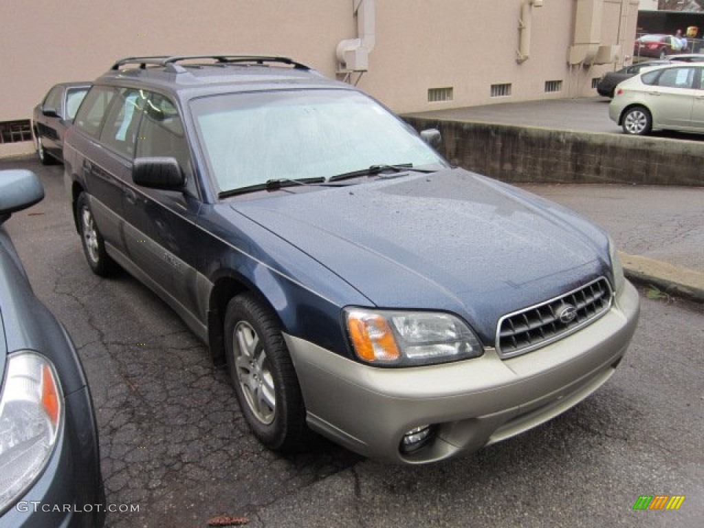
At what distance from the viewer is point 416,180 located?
350cm

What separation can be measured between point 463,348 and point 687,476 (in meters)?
1.25

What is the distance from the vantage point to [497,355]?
229 cm

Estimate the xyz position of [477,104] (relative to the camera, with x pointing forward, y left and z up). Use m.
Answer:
(20.19, -4.16, 5.29)

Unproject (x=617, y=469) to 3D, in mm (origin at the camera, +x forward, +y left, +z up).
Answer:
(2666, -1162, -898)

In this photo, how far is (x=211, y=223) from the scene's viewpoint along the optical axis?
9.86 feet

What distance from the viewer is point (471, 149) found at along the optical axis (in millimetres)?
12609

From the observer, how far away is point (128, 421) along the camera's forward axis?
3129 mm

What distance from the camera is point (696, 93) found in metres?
11.0

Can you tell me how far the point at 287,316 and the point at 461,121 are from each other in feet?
36.6

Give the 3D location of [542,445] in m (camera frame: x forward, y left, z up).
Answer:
(2.84, -0.89, -0.84)

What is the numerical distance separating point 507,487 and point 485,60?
63.4ft

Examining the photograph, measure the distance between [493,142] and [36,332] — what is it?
11090 millimetres

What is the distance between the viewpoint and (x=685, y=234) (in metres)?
5.98

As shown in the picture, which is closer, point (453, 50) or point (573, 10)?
point (453, 50)

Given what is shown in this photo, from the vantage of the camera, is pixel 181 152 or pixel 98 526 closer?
pixel 98 526

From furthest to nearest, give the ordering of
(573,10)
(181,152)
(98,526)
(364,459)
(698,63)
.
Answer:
1. (573,10)
2. (698,63)
3. (181,152)
4. (364,459)
5. (98,526)

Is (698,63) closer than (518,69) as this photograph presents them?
Yes

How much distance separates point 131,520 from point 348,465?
930 mm

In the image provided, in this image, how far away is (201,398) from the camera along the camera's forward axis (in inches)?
131

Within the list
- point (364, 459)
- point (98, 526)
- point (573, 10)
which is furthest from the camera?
point (573, 10)

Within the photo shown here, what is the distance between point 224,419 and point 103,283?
2.49 meters

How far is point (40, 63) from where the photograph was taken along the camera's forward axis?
39.7 feet
